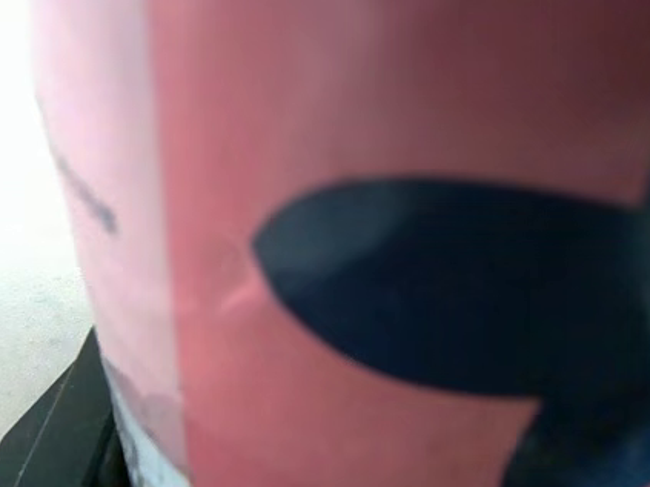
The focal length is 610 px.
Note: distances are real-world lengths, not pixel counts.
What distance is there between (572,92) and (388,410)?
0.029m

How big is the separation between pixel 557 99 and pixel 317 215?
19 millimetres

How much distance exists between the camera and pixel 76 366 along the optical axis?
0.072 metres

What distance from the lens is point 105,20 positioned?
47 millimetres

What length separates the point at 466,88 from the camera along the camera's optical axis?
0.141 ft

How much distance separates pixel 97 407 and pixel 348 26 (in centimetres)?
4.9

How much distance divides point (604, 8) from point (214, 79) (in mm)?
28

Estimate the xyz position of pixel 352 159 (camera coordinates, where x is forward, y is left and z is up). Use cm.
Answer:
(4.5, -0.2, 0.6)

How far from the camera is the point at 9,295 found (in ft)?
0.383

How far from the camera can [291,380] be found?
51mm

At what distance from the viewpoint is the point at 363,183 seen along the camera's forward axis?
4.5 centimetres

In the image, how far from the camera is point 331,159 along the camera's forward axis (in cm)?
4.5

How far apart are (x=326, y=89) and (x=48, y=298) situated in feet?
0.307

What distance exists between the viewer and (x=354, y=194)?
0.149ft

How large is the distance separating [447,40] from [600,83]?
0.038 feet

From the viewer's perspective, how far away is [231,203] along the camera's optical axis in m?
0.048

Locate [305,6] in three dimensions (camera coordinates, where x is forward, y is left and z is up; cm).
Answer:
(4.3, 0.1, 1.7)

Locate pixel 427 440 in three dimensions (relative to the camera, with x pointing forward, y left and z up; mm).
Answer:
(51, -9, -17)
